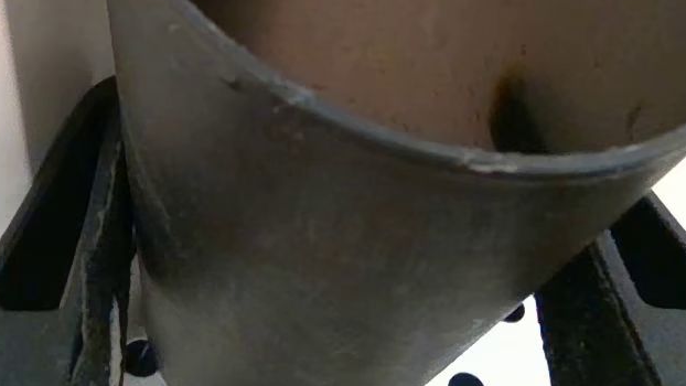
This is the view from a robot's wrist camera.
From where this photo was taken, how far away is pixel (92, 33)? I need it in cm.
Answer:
Pixel (92, 33) sits about 9.7 cm away.
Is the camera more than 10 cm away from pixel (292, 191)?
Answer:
No.
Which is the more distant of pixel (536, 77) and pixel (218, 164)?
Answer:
Pixel (536, 77).
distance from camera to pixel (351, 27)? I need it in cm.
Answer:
About 12.7 cm from the camera.
